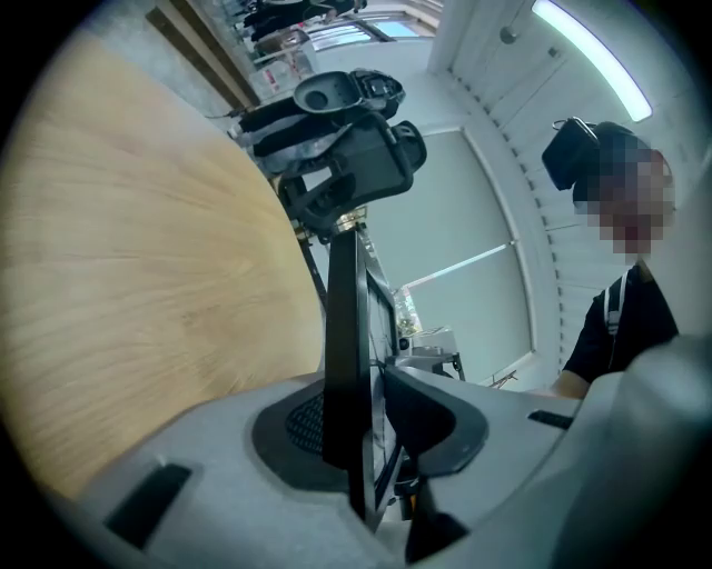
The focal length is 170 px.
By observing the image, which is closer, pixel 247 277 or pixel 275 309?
pixel 247 277

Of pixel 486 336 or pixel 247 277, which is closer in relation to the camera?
pixel 247 277

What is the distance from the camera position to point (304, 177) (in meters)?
0.750

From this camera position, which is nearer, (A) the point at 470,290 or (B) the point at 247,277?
(B) the point at 247,277

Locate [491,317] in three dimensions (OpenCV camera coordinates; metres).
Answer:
(1.630, 0.400, 1.763)

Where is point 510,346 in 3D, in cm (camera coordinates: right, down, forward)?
(204.8, 83.5, 176.8)

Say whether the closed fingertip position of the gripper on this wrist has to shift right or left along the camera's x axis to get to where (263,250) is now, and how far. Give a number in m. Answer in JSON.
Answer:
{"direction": "left", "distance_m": 0.171}

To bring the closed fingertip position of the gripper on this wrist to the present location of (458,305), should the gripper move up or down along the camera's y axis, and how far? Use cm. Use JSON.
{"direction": "down", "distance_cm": 17.9}

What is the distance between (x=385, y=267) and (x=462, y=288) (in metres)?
0.932

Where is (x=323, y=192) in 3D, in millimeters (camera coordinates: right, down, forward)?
(-189, -476, 789)

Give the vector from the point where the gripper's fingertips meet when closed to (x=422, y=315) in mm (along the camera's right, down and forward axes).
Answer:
(700, 288, 1722)

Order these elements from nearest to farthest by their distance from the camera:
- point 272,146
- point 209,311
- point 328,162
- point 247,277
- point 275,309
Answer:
point 209,311 < point 247,277 < point 275,309 < point 328,162 < point 272,146

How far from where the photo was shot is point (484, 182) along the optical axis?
1.629 metres

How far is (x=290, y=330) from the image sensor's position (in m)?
0.263

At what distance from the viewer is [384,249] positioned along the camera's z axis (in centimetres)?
180.6

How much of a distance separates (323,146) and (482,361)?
275.9 cm

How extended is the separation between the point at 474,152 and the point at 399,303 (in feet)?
7.237

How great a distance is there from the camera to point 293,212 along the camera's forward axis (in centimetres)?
79.3

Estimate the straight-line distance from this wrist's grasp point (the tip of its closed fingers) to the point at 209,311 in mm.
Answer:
161

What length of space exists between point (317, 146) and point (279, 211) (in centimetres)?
80.7

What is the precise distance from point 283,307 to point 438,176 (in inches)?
86.77

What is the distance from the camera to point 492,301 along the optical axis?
68.84 inches

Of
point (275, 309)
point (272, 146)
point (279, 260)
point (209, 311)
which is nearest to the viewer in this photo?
point (209, 311)

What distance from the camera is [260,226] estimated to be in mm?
268

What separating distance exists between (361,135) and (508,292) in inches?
91.09

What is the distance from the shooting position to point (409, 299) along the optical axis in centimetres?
182.8

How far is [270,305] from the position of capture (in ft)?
0.771
